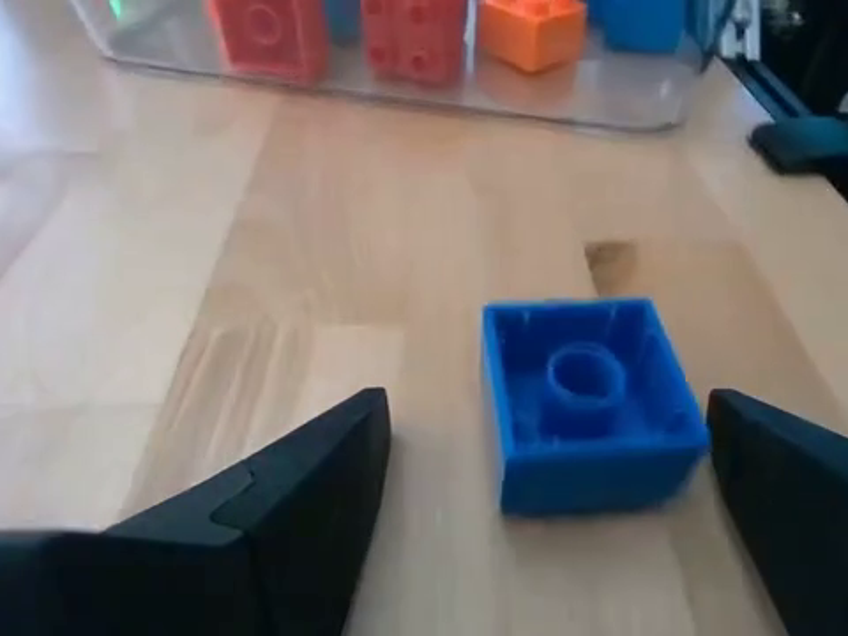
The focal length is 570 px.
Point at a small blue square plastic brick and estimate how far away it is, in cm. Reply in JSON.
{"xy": [590, 403], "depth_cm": 9.3}
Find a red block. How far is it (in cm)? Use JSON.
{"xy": [272, 29], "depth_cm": 20.0}
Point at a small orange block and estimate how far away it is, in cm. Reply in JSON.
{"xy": [529, 29], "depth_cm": 21.7}
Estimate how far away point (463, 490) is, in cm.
10.4
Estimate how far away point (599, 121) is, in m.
0.209
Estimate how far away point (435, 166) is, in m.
0.182
